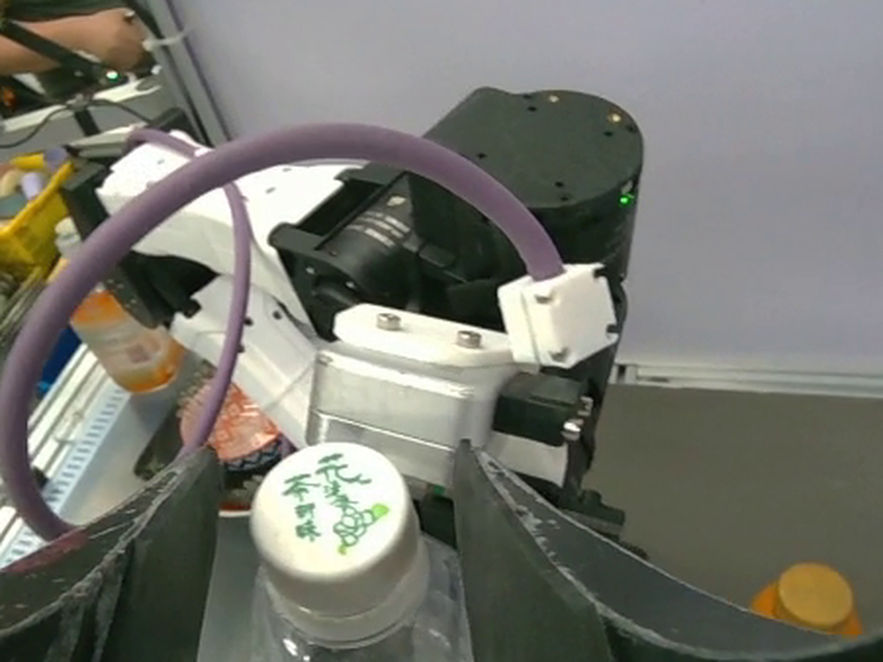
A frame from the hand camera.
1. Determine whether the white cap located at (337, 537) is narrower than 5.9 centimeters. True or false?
true
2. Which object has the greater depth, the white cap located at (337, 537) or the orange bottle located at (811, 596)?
the orange bottle
